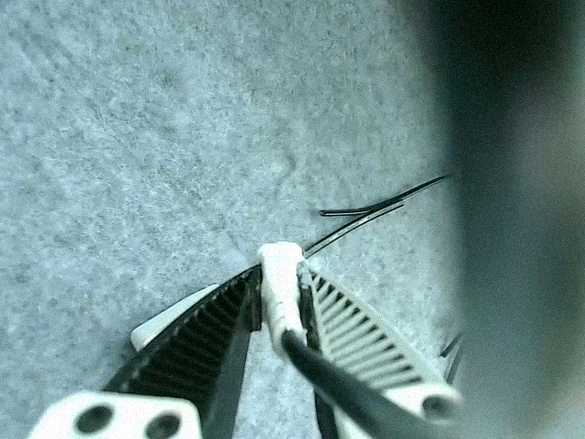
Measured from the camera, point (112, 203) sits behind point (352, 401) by 11 cm.
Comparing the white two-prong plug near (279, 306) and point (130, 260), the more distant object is point (130, 260).
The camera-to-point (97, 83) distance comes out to 18 cm.
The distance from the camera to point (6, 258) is 16 cm.
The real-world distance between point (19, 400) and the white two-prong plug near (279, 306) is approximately 13 cm.
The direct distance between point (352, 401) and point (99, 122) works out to 16 cm.
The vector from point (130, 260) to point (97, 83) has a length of 8 cm.
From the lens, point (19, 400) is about 17 cm away.
